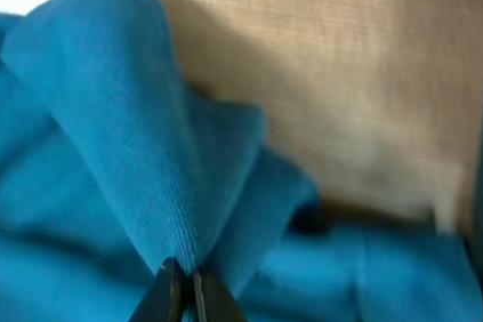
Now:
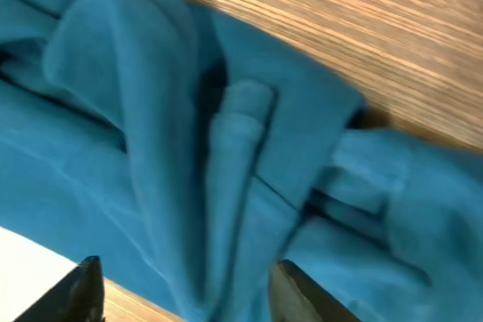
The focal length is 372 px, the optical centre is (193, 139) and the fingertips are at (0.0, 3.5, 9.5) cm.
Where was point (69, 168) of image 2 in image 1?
[57, 300]
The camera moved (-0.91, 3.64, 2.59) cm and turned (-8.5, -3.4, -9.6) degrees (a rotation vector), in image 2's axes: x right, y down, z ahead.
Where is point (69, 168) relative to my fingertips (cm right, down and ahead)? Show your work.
Same point in image 1: (57, 300)
Lens distortion: small
With the camera's turn undone = (57, 300) rotated by (8.5, 3.4, 9.6) degrees = (68, 215)
Disparity in y = 215 - 168 = 47 px
Pixels from centre = 215 - 139 = 76 px
Depth = (focal length * move down - pixels from centre * move ahead) / disparity = (372 * 3.64 - 76 * 2.59) / 47 = (1354.08 - 196.84) / 47 = 1157.24 / 47 = 24.6 cm
Right of the camera = (x - centre x) * depth / focal length = (69 - 193) * 24.6 / 372 = -8.2 cm
Down from the camera = (y - centre y) * depth / focal length = (168 - 139) * 24.6 / 372 = 1.9 cm
From the fingertips = (right, down, depth) - fingertips = (-8.2, 1.9, 24.6) - (0.0, 3.5, 9.5) = (-8.2, -1.6, 15.1) cm
Would the fingertips close on that exact spot? no
